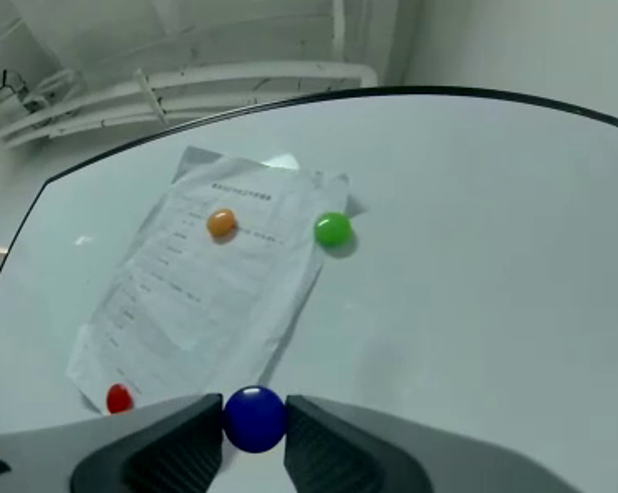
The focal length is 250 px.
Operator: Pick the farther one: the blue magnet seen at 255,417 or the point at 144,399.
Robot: The point at 144,399 is further.
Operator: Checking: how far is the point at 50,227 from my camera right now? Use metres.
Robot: The camera is 0.324 metres from the point at 50,227.
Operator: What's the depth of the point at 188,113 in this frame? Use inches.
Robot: Close to 58.7 inches.
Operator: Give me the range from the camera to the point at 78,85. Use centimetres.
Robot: Depth: 138.9 centimetres.
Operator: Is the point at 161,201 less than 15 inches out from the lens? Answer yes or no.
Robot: Yes.
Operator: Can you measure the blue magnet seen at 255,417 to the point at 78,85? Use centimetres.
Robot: approx 271.2 centimetres
